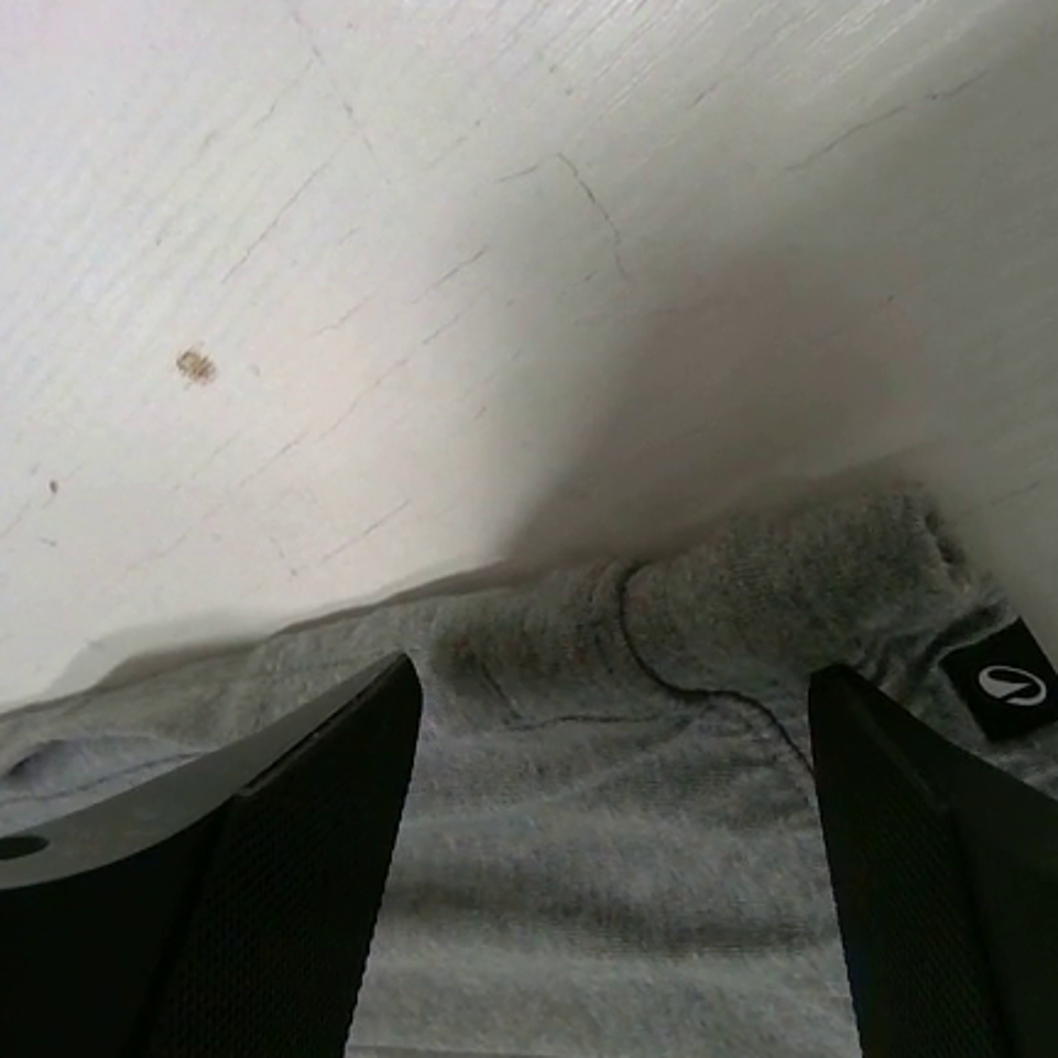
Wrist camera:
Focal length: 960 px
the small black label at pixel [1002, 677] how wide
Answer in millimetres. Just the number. 13
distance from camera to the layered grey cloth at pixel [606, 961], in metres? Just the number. 0.198
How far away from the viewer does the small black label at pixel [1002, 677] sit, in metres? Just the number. 0.139
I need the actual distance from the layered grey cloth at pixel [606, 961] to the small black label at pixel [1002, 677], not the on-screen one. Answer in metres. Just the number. 0.108
